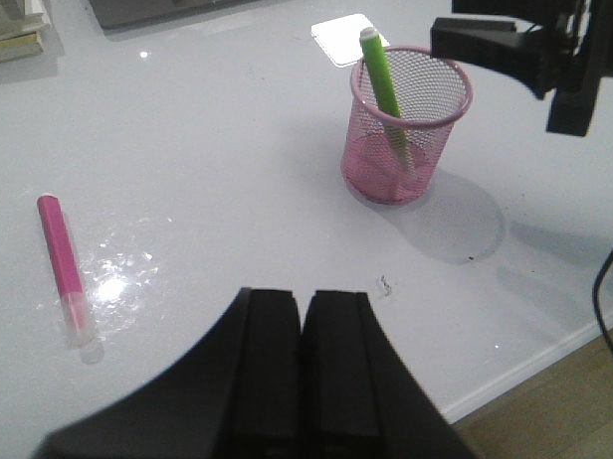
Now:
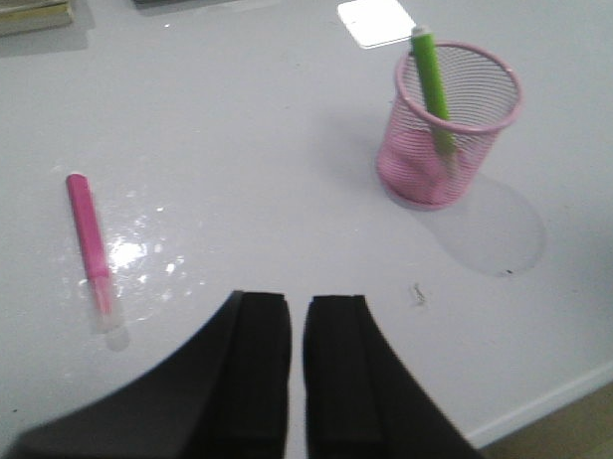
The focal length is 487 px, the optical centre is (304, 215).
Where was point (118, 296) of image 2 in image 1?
[92, 310]
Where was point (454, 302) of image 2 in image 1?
[423, 293]
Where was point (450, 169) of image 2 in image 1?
[410, 166]
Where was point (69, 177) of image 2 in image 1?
[40, 199]
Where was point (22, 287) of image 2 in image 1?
out of view
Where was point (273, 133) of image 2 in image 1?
[240, 145]
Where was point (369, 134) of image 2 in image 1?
[334, 140]
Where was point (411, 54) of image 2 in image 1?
[364, 59]
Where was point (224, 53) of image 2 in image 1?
[189, 72]
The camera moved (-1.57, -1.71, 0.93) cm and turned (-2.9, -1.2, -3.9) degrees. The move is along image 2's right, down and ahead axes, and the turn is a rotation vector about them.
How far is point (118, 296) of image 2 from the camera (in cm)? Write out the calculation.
In image 1: (92, 310)
Lens distortion: small
Corrected for the turn = (92, 310) rotated by (2.9, 1.2, 3.9) degrees = (101, 270)
Shift in y = 270 − 296 = -26 px
Pixels from centre = 270 − 215 = 55 px
Depth = (focal length × move down − pixels from centre × move ahead) / shift = (487 × (-1.71) − 55 × 0.93) / (-26) = (-832.77 − 51.15) / (-26) = -883.92 / (-26) = 34.0 cm
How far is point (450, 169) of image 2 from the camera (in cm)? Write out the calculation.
In image 1: (410, 166)
Lens distortion: small
Corrected for the turn = (410, 166) rotated by (2.9, 1.2, 3.9) degrees = (425, 148)
Shift in x = 425 − 450 = -25 px
Pixels from centre = 425 − 304 = 121 px
Depth = (focal length × move right − pixels from centre × move ahead) / shift = (487 × (-1.57) − 121 × 0.93) / (-25) = (-764.59 − 112.53) / (-25) = -877.12 / (-25) = 35.1 cm
